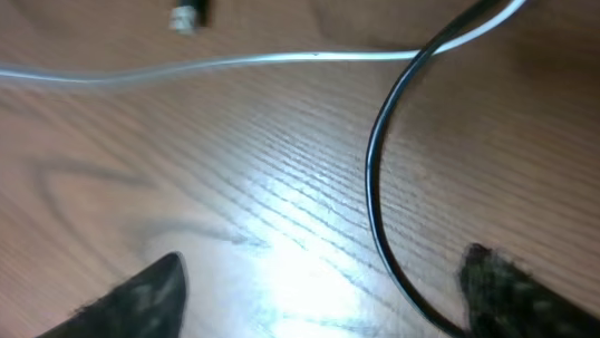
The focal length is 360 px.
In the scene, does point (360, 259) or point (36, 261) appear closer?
point (360, 259)

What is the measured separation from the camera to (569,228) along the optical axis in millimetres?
158

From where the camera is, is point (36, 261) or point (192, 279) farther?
point (36, 261)

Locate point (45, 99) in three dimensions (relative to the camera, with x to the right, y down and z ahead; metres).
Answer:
(-0.173, -0.047, 0.250)

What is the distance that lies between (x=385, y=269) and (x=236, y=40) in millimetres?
146

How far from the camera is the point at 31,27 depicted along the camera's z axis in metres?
0.244

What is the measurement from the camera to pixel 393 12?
0.167 m

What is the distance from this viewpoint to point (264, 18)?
18.9cm

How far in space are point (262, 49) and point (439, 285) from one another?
153 mm

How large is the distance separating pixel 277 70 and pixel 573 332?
0.541 feet

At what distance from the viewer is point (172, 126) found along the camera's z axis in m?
0.219

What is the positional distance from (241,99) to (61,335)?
153 mm

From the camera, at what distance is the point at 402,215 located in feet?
0.598

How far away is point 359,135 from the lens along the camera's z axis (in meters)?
0.183

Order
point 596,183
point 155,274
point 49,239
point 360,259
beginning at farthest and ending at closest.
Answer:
point 49,239 > point 360,259 > point 596,183 > point 155,274

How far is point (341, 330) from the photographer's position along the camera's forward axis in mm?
204

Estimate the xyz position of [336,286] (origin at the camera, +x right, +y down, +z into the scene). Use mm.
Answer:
(20, 64, 201)

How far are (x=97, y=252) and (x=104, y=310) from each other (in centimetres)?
21.4

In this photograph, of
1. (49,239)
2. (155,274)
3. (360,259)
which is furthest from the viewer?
(49,239)

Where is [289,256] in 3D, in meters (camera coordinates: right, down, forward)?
(-0.006, 0.049, 0.207)

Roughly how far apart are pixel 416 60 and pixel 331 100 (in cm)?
4.6

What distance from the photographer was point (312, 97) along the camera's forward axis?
188 millimetres

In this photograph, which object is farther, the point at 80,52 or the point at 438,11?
the point at 80,52
